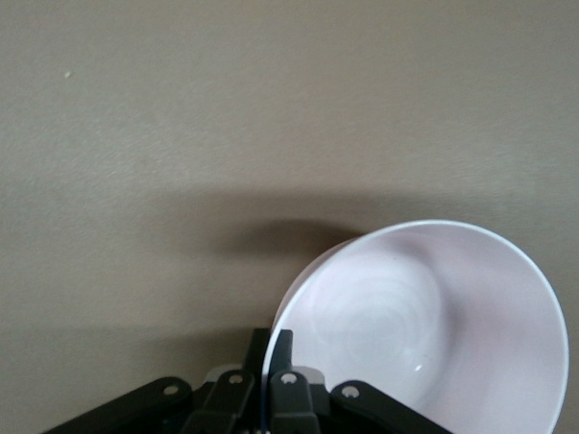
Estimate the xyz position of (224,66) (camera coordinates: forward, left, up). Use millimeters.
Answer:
(166, 29, 66)

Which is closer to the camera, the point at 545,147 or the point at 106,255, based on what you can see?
the point at 106,255

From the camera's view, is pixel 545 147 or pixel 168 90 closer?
pixel 168 90

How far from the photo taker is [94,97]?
160mm

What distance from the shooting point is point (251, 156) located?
0.558 feet

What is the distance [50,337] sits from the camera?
164 mm

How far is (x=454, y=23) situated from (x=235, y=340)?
0.602 ft

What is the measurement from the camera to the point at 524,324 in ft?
0.473

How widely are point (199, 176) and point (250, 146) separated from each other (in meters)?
0.026

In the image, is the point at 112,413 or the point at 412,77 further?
the point at 412,77

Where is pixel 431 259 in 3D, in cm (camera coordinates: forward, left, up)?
(16.3, -6.3, -1.9)

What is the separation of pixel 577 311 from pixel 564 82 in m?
0.121

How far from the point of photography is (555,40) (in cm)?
18.4

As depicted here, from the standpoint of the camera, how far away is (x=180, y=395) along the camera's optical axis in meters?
0.108

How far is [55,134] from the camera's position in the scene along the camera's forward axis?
16.0cm

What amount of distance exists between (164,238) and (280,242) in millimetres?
53

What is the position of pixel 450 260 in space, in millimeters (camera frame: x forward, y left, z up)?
(158, -69, -19)

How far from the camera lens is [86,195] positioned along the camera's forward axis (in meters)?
0.163

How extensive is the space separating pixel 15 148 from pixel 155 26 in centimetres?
7.8

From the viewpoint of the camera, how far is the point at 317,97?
0.172m

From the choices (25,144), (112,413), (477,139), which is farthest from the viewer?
(477,139)

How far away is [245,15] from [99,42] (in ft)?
0.207

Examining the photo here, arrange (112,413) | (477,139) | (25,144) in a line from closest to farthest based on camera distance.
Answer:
(112,413)
(25,144)
(477,139)
